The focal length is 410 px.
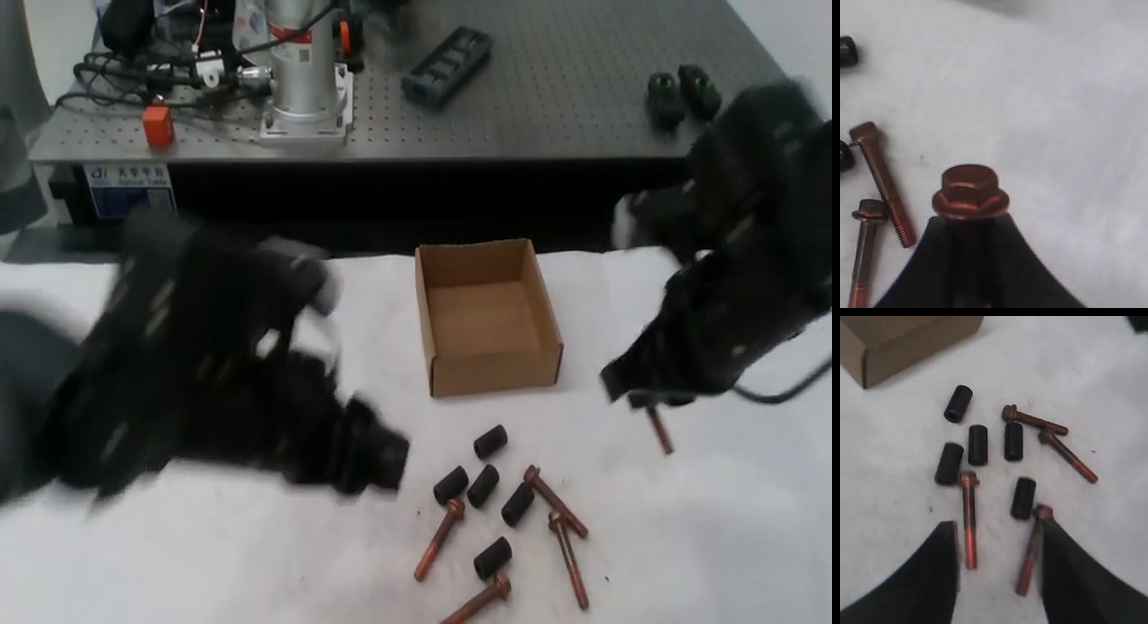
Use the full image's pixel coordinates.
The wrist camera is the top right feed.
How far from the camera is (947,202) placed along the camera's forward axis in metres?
0.100

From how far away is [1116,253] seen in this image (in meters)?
0.248

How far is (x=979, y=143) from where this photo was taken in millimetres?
244

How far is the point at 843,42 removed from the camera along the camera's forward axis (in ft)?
0.732

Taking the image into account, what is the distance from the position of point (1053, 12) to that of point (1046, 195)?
10.9 cm

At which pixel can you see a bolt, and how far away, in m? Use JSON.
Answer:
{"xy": [971, 191], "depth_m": 0.098}

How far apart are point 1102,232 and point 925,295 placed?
0.185 m

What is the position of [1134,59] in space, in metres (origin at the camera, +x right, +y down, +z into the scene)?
(0.083, -0.056, 0.246)

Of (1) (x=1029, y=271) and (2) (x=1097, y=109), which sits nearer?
(1) (x=1029, y=271)

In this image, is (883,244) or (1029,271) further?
(883,244)

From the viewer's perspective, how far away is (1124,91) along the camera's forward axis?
24.6 cm

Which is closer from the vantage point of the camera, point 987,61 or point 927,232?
point 927,232

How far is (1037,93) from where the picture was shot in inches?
9.63

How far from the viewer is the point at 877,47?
0.240m

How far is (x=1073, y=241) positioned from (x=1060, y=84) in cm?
9.2

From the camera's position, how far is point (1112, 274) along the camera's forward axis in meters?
0.248

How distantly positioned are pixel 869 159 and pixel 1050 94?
11.2cm

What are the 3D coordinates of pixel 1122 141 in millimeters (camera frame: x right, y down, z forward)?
(75, -8, 247)
